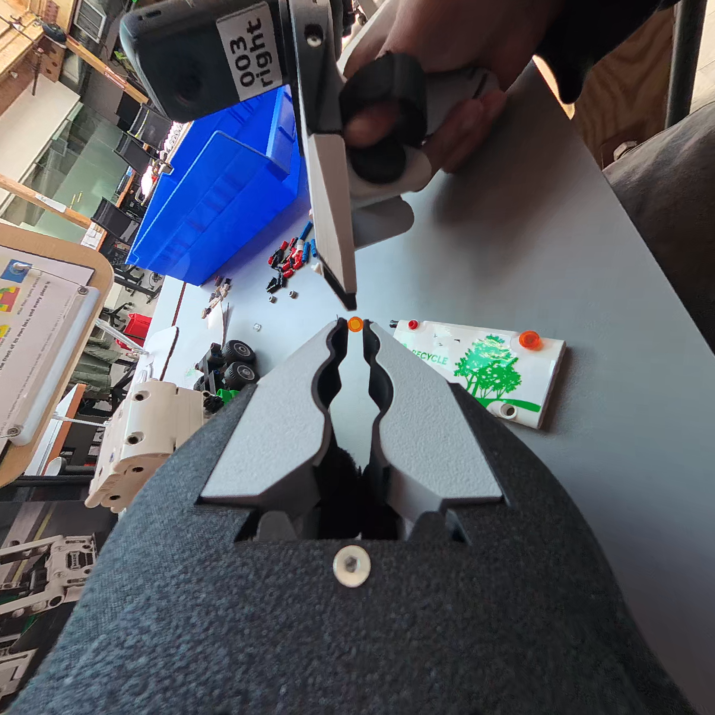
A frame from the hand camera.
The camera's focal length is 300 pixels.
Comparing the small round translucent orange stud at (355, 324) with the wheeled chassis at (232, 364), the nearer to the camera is the small round translucent orange stud.
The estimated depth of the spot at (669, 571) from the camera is 0.093 meters.
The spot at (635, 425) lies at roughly 0.108 meters from the camera.
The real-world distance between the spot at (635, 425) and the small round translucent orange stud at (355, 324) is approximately 0.116 meters.
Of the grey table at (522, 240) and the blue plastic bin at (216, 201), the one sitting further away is the blue plastic bin.
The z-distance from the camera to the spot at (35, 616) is 0.298 meters.
